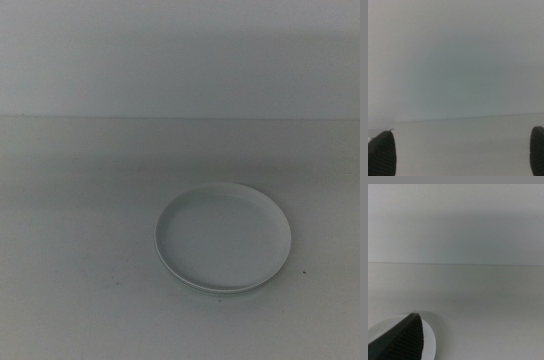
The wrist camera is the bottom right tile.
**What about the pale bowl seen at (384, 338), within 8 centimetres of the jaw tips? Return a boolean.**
True

